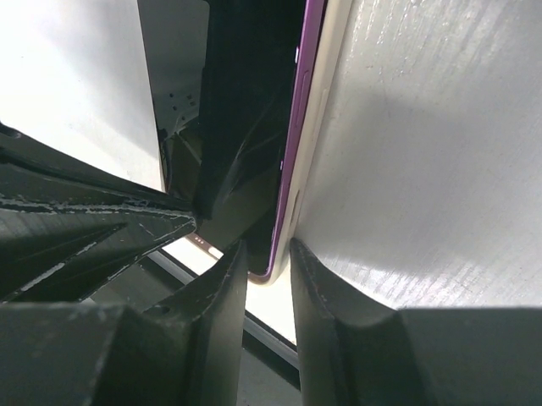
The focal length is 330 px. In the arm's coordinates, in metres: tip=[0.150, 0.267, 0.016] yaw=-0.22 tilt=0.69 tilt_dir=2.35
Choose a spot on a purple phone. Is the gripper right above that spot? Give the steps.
Purple phone: at (307, 48)
Going straight down, the gripper lands at: (268, 246)
Gap right in the picture ≈ 0.019 m
Gap up in the picture ≈ 0.083 m
Picture right, in the arm's axes = (cos(yaw), sin(yaw)) = (cos(-0.22), sin(-0.22)) = (0.976, -0.218)
Picture up, in the arm's axes = (-sin(yaw), cos(yaw)) = (0.218, 0.976)
Move = gap right × picture right + gap up × picture up = 0.019 × (0.976, -0.218) + 0.083 × (0.218, 0.976) = (0.037, 0.077) m
Goal = tip + move = (0.150, 0.267) + (0.037, 0.077) = (0.187, 0.344) m
Length of the move = √(0.037² + 0.077²) = 0.085 m
Lined up (within 0.02 m)? 0.085 ≥ 0.02, so no
